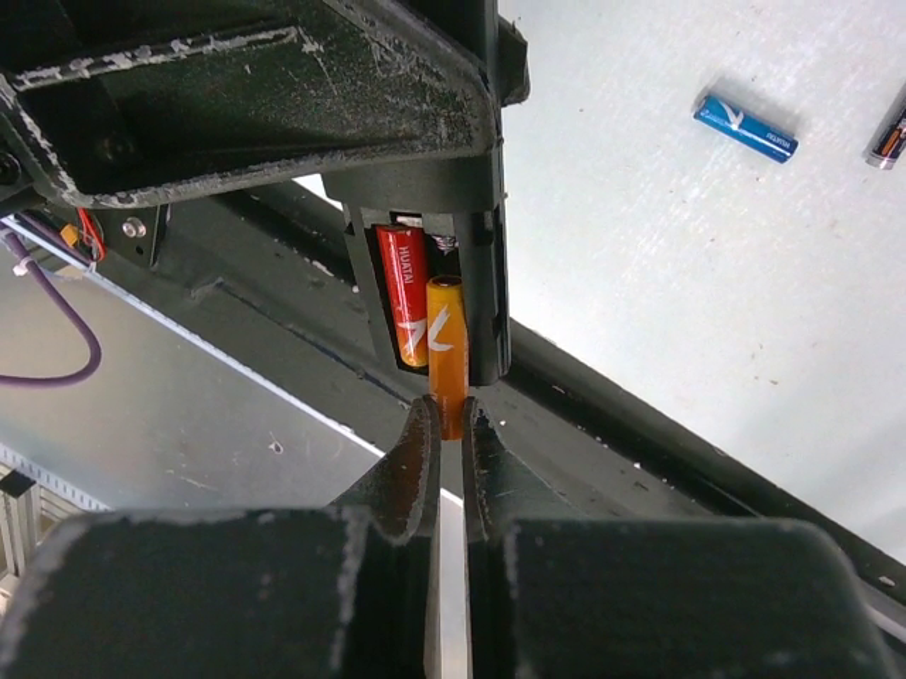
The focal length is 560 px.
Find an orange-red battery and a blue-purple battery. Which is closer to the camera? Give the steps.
Orange-red battery: at (404, 258), depth ≈ 12.5 cm
Blue-purple battery: at (718, 113), depth ≈ 22.8 cm
Comparison: 12.5 < 22.8
Answer: orange-red battery
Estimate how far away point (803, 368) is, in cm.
28.8
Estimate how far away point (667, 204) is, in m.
0.263
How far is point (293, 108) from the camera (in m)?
0.095
